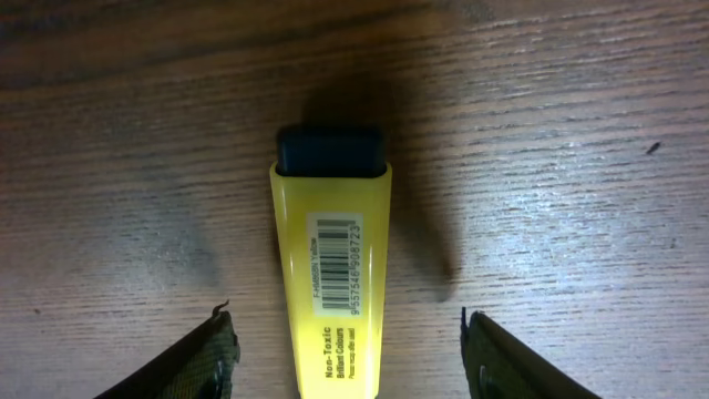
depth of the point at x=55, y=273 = 4.4 inches
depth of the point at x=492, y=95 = 3.1 inches
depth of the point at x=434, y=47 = 2.9 inches
